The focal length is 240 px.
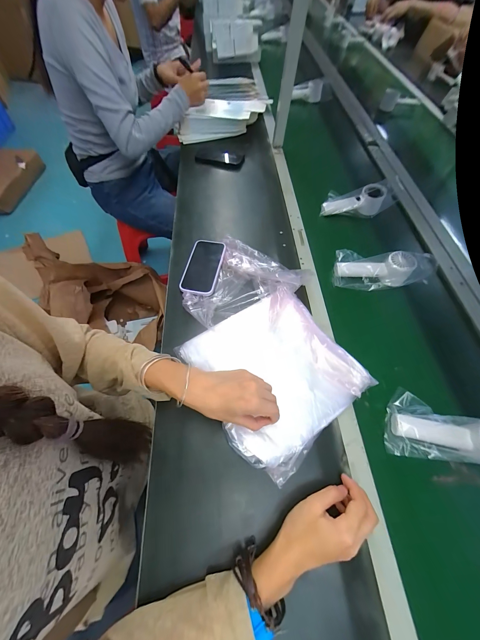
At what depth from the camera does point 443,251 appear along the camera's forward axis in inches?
23.04

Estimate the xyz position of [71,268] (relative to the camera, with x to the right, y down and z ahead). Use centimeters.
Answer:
(-79.1, -24.1, 113.0)

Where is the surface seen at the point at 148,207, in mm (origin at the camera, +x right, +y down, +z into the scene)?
(-345, -424, 907)

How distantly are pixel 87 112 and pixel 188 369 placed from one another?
77.5 cm

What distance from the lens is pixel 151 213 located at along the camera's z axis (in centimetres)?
91.6

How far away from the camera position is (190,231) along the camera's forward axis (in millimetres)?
614

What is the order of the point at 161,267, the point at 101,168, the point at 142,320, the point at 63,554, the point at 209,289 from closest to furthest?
the point at 63,554 < the point at 209,289 < the point at 101,168 < the point at 142,320 < the point at 161,267

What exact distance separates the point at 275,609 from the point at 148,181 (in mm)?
1071

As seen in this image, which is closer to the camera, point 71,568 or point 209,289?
point 71,568

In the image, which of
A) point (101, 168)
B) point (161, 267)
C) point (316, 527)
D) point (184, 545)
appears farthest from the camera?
point (161, 267)

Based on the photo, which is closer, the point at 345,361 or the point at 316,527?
the point at 316,527

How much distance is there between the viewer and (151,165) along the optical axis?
925mm

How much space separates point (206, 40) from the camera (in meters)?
1.28

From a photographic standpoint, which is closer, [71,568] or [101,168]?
[71,568]

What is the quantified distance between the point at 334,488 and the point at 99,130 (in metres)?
1.01

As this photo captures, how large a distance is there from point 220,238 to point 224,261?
0.08 metres

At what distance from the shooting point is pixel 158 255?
154.0 cm

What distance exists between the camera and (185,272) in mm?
540

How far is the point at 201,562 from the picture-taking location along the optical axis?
1.053ft

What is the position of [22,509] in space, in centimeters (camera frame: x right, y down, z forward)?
(-17.2, 15.1, 19.1)

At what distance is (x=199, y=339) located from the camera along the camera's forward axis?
455mm

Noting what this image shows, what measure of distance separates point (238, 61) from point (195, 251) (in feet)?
3.70

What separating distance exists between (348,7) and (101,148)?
7.307ft
